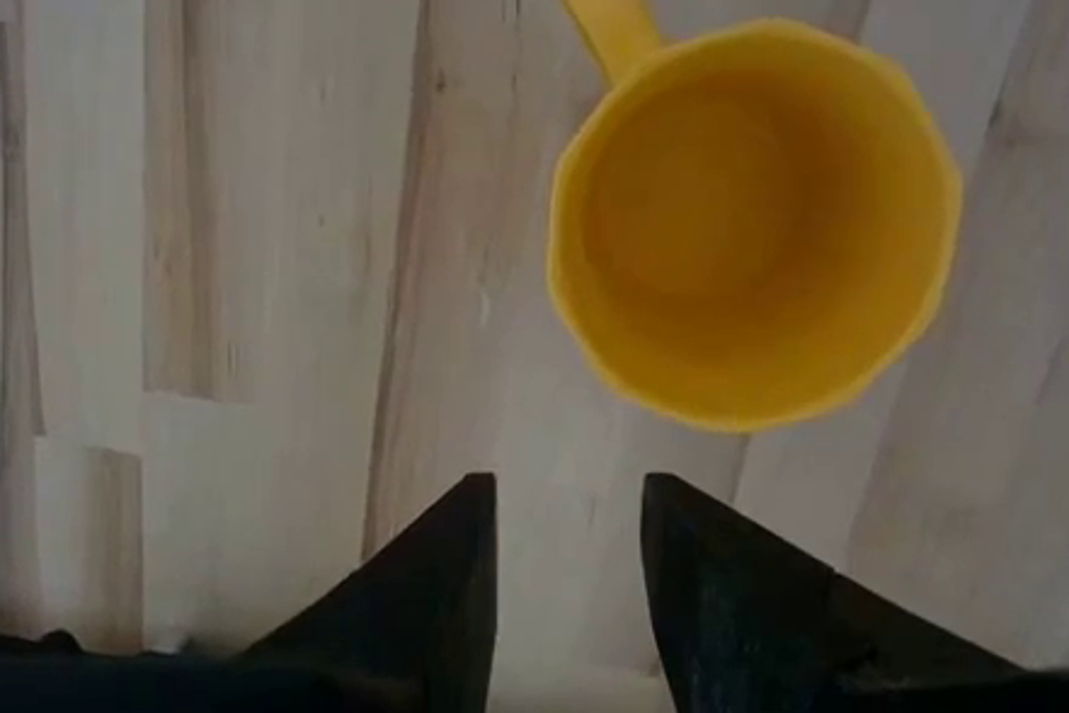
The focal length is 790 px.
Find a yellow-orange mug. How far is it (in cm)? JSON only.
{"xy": [755, 214], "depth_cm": 25.7}
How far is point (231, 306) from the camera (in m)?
0.290
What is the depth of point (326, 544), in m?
0.318
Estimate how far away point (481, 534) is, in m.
0.087
